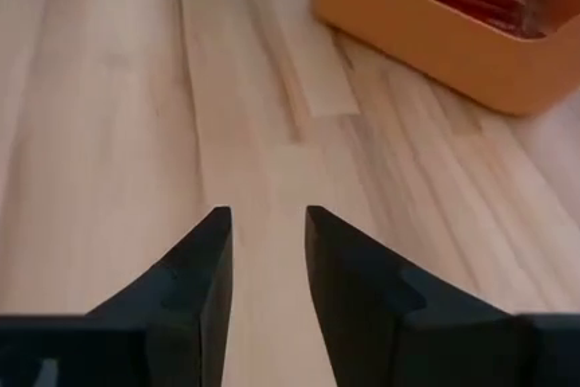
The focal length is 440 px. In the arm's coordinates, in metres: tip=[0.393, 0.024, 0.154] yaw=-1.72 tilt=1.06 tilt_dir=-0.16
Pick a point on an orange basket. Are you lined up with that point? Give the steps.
Orange basket: pixel (517, 73)
Where the gripper would land if lowered vertically: (241, 377)
Offset right in the image: about 0.204 m
Offset up in the image: about 0.195 m
Image right, in the arm's axes = (cos(yaw), sin(yaw)) = (cos(-1.72), sin(-1.72)) = (-0.149, -0.989)
Image up, in the arm's axes = (-sin(yaw), cos(yaw)) = (0.989, -0.149)
Move = offset right * image right + offset up * image up = 0.204 * (-0.149, -0.989) + 0.195 * (0.989, -0.149) = (0.162, -0.231) m
New position = tip + move = (0.393, 0.024) + (0.162, -0.231) = (0.555, -0.207) m
Distance to move = sqrt(0.162^2 + (-0.231)^2) = 0.282 m
Lined up (within 0.02 m)? 0.282 >= 0.02, so no
